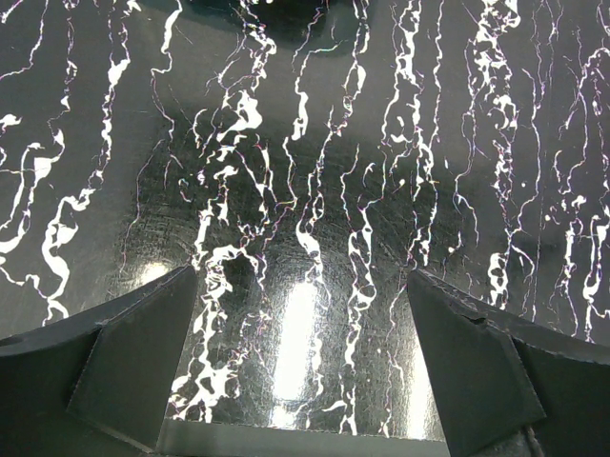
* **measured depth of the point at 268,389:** 0.341 m.
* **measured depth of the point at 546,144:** 0.444 m.
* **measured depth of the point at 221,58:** 0.366 m.
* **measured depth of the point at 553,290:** 0.423 m.
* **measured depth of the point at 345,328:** 0.364 m.
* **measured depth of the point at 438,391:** 0.118 m.
